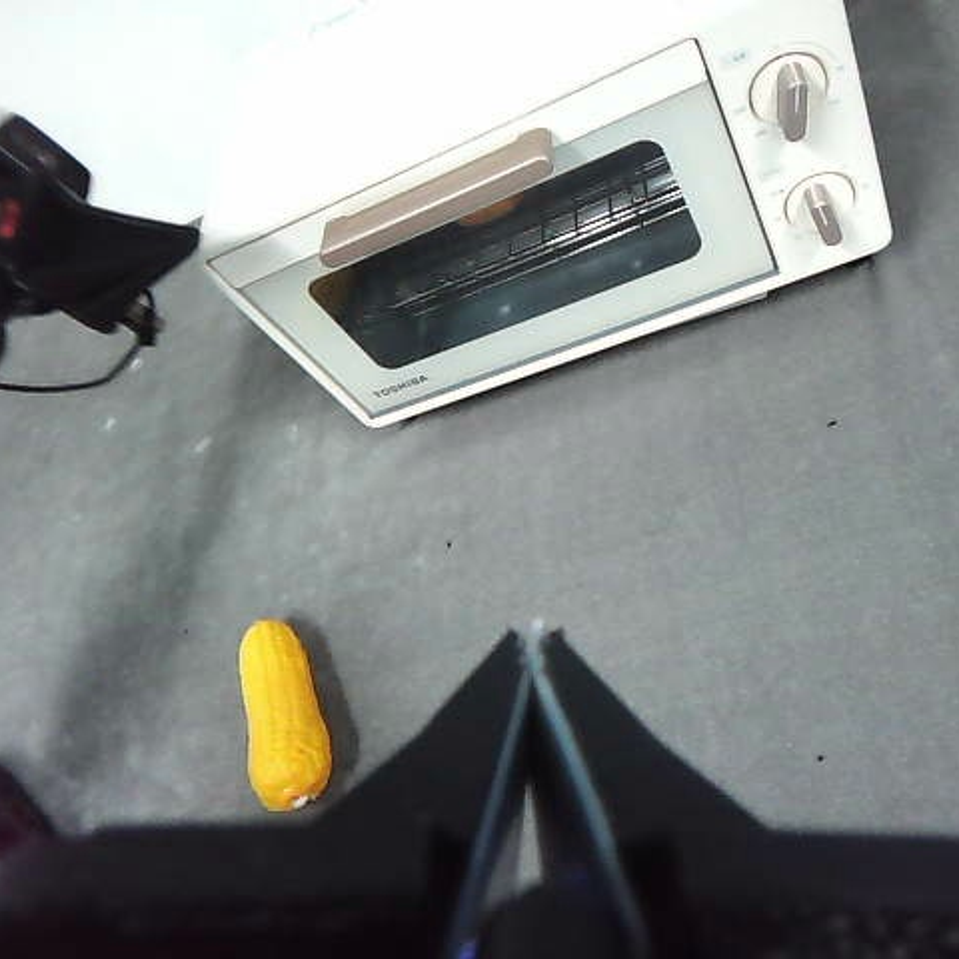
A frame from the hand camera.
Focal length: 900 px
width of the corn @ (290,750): 4.1 centimetres
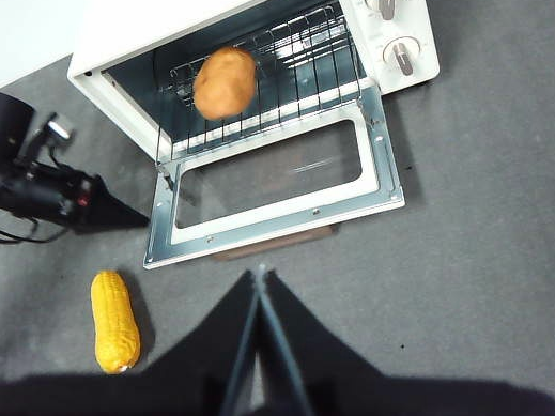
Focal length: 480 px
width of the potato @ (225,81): 6.7 centimetres
